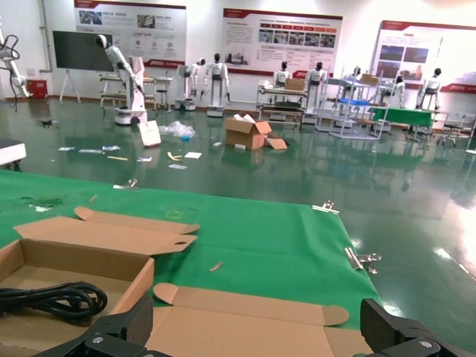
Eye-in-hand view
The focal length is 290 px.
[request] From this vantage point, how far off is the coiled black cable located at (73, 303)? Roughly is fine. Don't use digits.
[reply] forty-two centimetres
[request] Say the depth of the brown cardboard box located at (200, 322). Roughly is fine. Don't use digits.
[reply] forty-two centimetres
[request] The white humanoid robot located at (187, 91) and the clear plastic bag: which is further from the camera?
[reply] the white humanoid robot
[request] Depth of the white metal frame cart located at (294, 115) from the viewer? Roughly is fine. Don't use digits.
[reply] six hundred ten centimetres
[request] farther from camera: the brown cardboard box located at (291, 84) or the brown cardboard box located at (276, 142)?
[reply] the brown cardboard box located at (291, 84)
